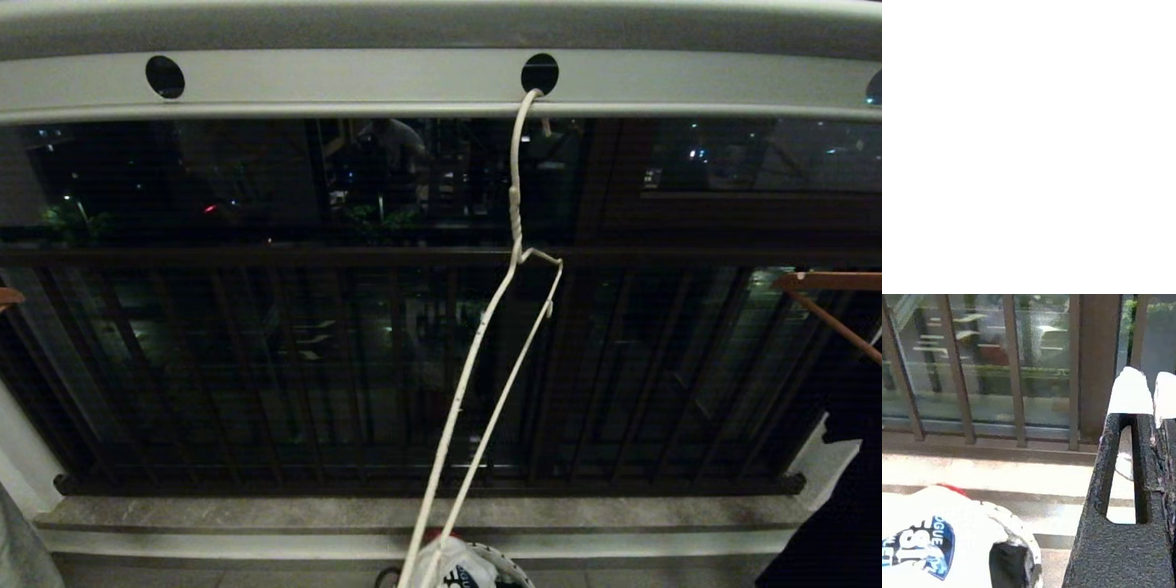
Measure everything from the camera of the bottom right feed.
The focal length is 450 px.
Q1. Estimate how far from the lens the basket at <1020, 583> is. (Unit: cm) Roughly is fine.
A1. Approx. 85 centimetres

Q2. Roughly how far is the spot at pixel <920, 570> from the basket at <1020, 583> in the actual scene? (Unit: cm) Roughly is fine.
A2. Approx. 17 centimetres

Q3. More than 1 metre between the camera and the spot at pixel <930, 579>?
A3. No

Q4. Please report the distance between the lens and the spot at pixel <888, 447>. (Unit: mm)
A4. Approx. 1293 millimetres

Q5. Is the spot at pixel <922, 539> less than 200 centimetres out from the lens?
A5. Yes

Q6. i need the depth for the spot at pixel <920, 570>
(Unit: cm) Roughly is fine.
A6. Approx. 82 centimetres

